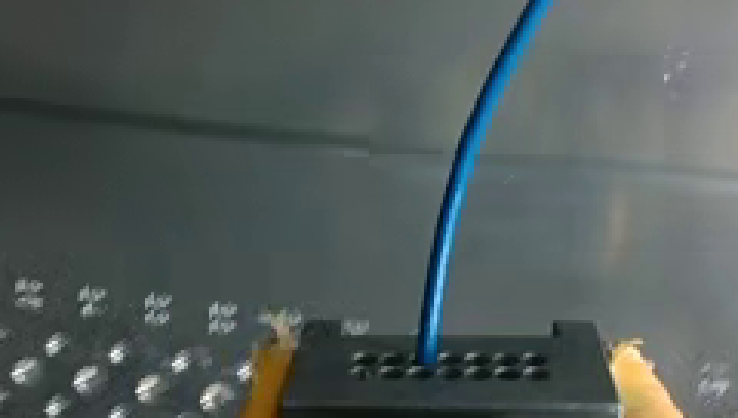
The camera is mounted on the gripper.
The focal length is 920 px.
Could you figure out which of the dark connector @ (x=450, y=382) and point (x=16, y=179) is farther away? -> point (x=16, y=179)
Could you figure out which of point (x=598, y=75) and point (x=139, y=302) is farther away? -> point (x=139, y=302)
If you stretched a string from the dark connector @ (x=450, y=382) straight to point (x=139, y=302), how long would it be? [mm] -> 182 mm
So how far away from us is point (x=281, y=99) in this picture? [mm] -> 258 mm
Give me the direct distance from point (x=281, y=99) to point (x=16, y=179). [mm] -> 84 mm
